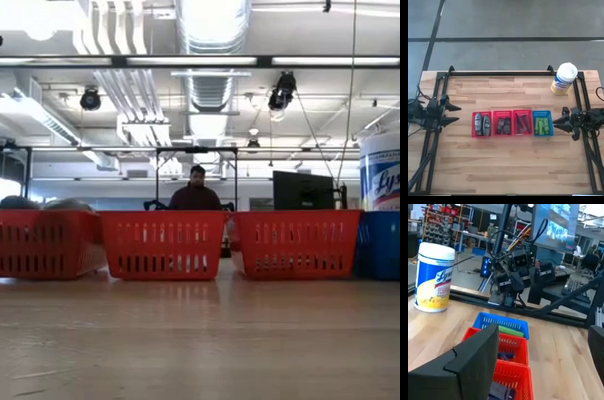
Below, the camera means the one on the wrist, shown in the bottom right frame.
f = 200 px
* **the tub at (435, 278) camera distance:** 57.4 centimeters
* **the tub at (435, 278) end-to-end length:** 20.7 centimeters
